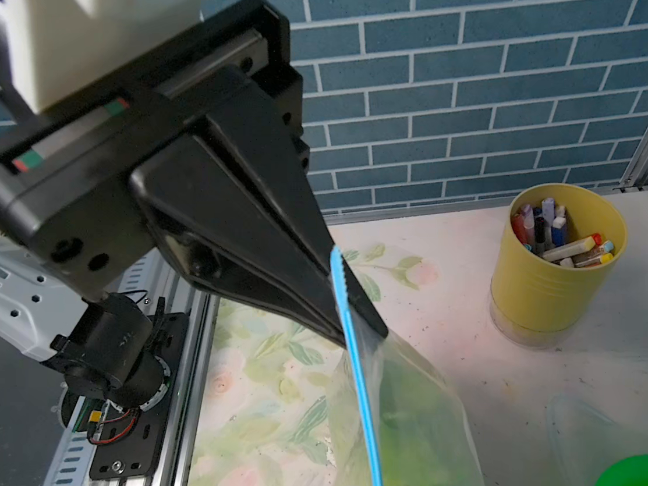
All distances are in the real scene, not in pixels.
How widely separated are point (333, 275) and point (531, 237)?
39.6 cm

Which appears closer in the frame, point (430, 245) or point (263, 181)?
point (263, 181)

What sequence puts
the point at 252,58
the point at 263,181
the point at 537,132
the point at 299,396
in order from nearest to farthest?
the point at 263,181 → the point at 252,58 → the point at 299,396 → the point at 537,132

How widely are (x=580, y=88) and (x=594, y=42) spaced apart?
0.06m

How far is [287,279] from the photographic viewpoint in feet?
0.36

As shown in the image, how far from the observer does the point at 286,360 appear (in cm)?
49.8

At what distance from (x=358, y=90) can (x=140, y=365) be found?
422mm

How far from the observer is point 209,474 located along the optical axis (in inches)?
16.83

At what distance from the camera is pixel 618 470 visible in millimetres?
280

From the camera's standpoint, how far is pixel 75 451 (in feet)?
1.54

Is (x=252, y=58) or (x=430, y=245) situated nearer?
(x=252, y=58)

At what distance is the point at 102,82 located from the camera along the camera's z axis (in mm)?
109

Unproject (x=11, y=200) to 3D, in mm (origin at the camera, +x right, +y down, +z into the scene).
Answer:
(-66, -8, 94)

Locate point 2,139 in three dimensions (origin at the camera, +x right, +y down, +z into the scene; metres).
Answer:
(-0.071, -0.021, 0.100)

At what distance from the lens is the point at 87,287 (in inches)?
4.63

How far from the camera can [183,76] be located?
11.5cm

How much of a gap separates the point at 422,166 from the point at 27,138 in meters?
0.60
